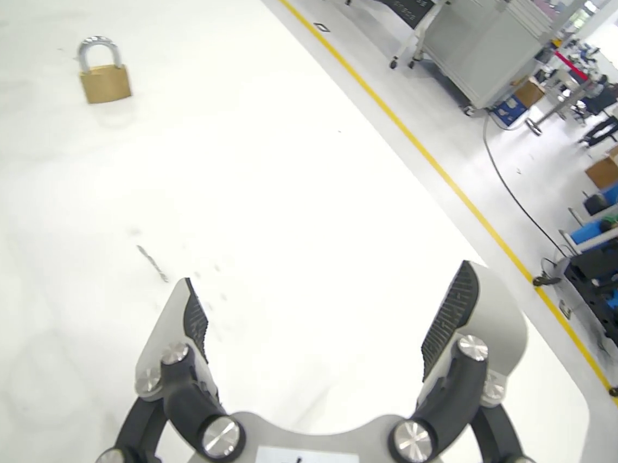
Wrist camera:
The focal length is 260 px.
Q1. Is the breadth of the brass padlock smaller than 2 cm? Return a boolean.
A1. false

